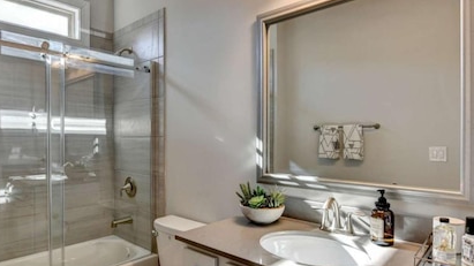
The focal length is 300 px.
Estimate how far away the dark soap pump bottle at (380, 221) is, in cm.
114.3
